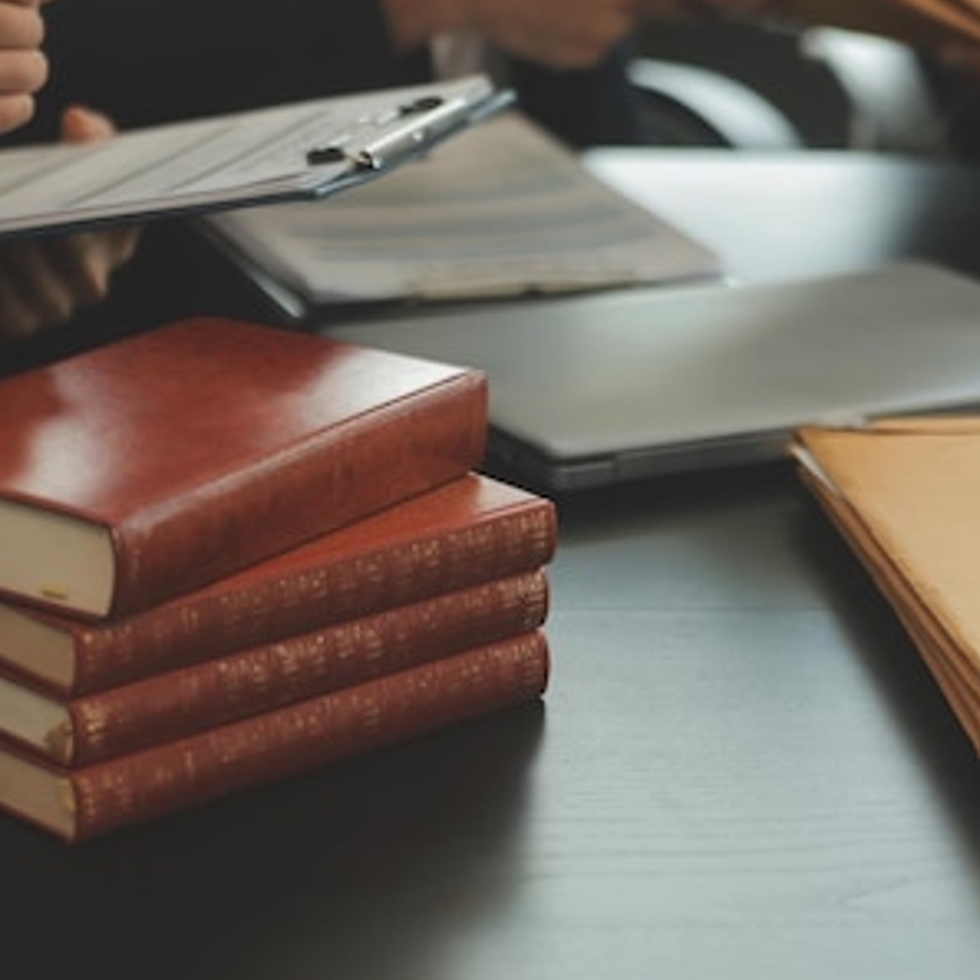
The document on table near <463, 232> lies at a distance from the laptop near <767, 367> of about 27.7 centimeters.
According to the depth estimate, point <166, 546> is 91.0 centimeters from the camera.
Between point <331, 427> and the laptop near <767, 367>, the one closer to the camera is point <331, 427>.
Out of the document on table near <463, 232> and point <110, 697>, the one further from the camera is the document on table near <463, 232>.
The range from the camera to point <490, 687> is 98.4 centimeters.
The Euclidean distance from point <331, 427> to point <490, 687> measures 9.2 centimeters.
